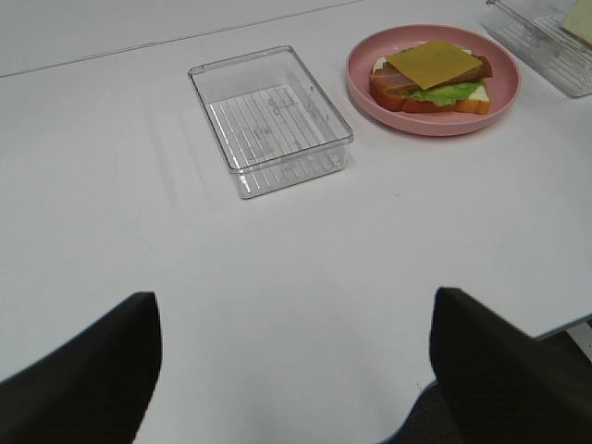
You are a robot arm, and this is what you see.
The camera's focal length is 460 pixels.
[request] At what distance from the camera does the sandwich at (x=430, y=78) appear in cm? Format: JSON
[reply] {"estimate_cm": 53.9}
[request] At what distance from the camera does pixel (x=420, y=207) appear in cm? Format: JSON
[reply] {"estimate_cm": 46.2}
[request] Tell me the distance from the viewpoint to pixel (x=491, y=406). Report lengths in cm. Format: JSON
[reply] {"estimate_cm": 9.0}
